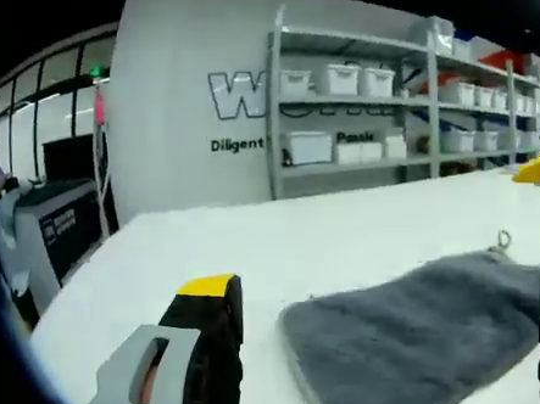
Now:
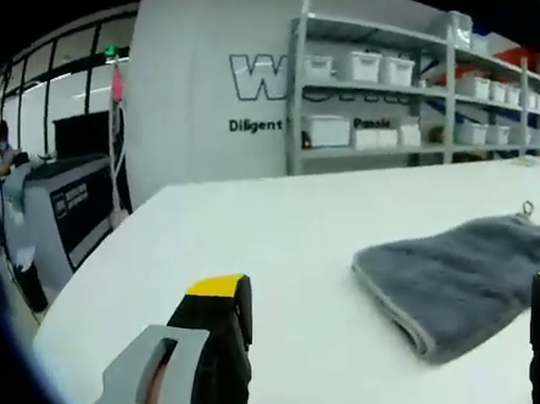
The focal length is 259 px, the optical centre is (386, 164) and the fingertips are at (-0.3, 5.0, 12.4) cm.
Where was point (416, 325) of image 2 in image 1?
out of view
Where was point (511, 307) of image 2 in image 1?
[453, 392]
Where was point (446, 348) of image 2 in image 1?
out of view
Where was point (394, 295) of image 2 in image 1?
[309, 368]
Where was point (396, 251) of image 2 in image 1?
[329, 309]
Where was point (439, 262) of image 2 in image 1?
[374, 327]
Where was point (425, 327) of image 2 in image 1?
out of view
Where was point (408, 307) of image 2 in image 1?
[322, 386]
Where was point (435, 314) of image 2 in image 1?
[352, 399]
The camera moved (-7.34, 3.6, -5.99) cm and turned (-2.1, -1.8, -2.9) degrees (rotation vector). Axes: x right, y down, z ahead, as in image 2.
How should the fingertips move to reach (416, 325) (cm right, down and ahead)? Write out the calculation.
Same point in image 1: out of view, so can't triangulate
Depth: about 17.8 cm
Right of the camera: about 2.4 cm
Down from the camera: about 12.9 cm
Offset = (right, down, depth) - fingertips = (2.4, 12.9, 17.8) - (-0.3, 5.0, 12.4) = (2.7, 7.9, 5.4) cm
Between the fingers? no
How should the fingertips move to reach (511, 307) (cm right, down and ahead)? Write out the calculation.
Same point in image 1: (453, 392)
Lens distortion: too large to triangulate
Depth: about 19.8 cm
Right of the camera: about 11.9 cm
Down from the camera: about 13.6 cm
Offset = (right, down, depth) - fingertips = (11.9, 13.6, 19.8) - (-0.3, 5.0, 12.4) = (12.2, 8.6, 7.4) cm
Between the fingers? no
